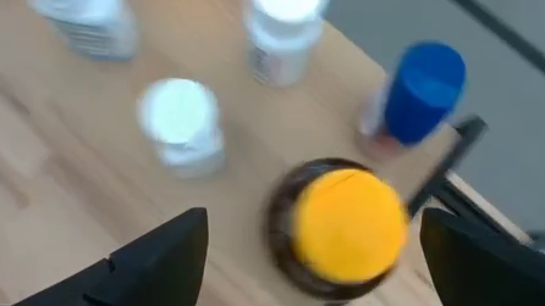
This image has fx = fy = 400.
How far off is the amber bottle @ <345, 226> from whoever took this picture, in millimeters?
Its depth is about 162 millimeters.

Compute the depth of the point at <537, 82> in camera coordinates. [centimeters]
Roughly 143.0 centimeters from the viewpoint.

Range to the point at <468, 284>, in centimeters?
Maybe 8.3 centimeters.

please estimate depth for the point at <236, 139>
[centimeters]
Its depth is about 30.7 centimeters.

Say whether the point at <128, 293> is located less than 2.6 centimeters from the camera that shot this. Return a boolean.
False

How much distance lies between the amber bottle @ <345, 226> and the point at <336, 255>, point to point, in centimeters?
Around 1.2 centimeters.

